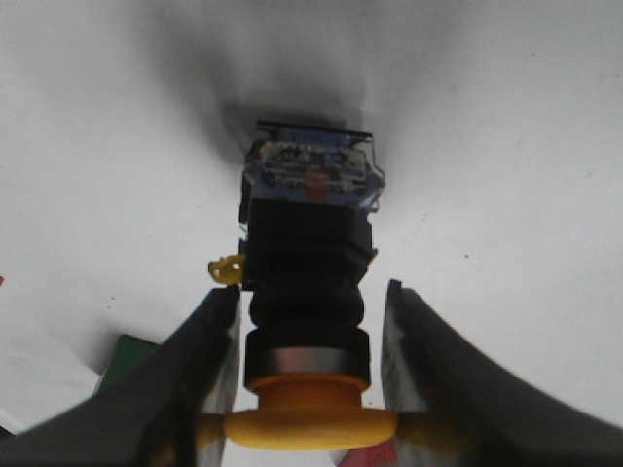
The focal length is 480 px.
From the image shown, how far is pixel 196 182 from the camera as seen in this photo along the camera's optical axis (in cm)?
15.6

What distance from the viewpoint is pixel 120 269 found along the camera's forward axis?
0.19m

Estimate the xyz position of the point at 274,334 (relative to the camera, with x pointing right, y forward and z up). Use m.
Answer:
(-0.008, 0.097, -0.025)

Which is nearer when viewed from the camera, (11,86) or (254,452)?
(11,86)

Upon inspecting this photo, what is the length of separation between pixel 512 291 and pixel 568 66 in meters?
0.09

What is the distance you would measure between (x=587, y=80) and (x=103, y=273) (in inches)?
7.05

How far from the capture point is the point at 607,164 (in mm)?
138

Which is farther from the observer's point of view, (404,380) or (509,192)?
(509,192)

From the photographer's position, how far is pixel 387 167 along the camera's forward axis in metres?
0.14

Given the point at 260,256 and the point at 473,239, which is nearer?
the point at 260,256

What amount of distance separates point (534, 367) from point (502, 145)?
12.2 cm

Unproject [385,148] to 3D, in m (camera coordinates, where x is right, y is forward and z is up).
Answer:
(0.022, 0.140, 0.019)

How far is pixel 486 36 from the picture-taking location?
4.57 inches

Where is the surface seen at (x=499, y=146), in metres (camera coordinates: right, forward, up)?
(0.053, 0.137, 0.019)

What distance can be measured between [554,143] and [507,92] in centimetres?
2.2

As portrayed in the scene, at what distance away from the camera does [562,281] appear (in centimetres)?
17.3

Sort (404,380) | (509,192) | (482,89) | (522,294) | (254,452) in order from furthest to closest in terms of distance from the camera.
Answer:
(254,452)
(522,294)
(509,192)
(482,89)
(404,380)

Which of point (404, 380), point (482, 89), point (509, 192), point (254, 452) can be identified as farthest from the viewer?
point (254, 452)

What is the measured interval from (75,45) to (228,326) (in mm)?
85

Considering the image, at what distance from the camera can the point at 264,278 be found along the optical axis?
11.0 cm

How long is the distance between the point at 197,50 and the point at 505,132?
0.284 feet

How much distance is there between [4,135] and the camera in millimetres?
149

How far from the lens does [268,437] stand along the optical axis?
0.285ft
